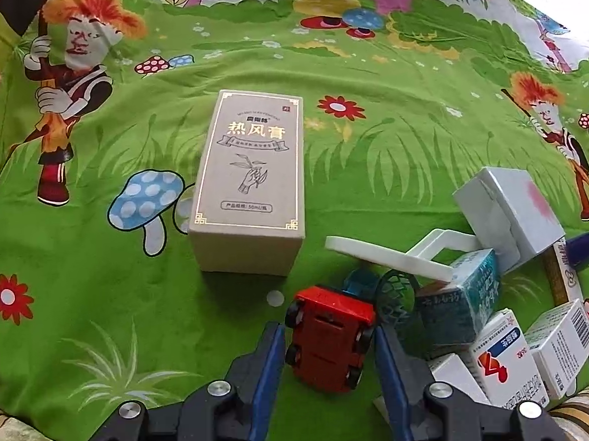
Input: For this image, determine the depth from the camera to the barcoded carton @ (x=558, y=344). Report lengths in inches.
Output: 5.8 inches
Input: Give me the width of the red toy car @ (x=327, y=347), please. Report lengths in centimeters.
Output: 3.5 centimeters
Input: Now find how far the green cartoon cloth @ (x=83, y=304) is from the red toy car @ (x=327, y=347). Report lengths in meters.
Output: 0.138 meters
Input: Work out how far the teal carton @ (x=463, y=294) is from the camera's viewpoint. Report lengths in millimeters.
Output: 129 millimeters
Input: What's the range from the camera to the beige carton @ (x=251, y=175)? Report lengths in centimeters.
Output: 13.8 centimeters
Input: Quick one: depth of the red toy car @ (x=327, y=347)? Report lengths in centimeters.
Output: 13.5 centimeters
